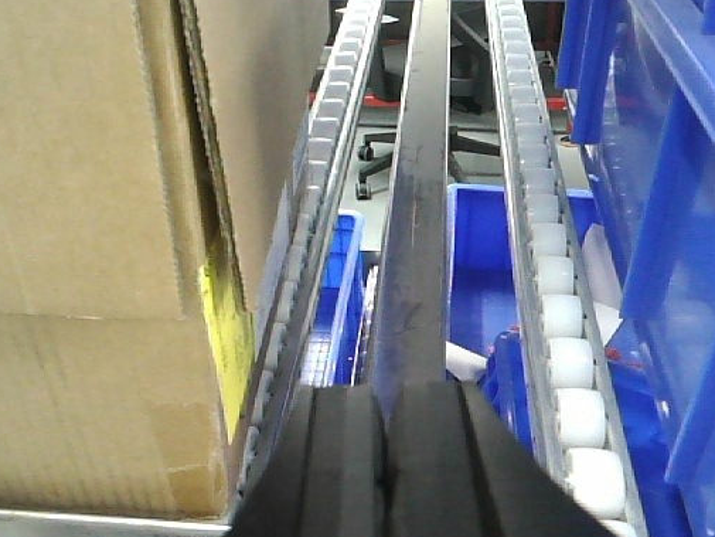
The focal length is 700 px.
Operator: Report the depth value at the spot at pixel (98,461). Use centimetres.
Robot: ~29.0 cm
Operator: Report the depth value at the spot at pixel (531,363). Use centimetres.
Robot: ~39.3 cm
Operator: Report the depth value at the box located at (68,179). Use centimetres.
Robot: ~21.2 cm
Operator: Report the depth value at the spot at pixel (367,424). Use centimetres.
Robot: ~10.0 cm
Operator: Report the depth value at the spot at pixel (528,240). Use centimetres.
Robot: ~45.9 cm
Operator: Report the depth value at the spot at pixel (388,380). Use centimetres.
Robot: ~34.2 cm
